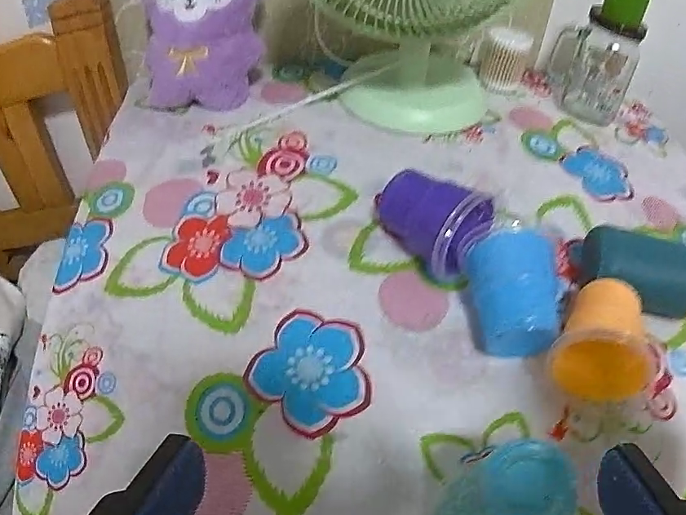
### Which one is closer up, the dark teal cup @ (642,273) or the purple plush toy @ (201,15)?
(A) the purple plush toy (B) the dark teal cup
(B) the dark teal cup

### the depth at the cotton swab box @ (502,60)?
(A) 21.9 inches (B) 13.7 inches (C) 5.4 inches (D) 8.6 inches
(A) 21.9 inches

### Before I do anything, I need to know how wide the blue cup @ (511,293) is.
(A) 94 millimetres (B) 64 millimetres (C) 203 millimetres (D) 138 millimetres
(B) 64 millimetres

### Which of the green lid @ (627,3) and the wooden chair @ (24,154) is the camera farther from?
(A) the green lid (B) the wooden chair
(B) the wooden chair

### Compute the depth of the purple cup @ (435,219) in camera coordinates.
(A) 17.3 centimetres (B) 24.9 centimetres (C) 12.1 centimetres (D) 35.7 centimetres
(D) 35.7 centimetres

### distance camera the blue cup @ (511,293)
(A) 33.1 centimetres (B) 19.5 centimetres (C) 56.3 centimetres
(A) 33.1 centimetres

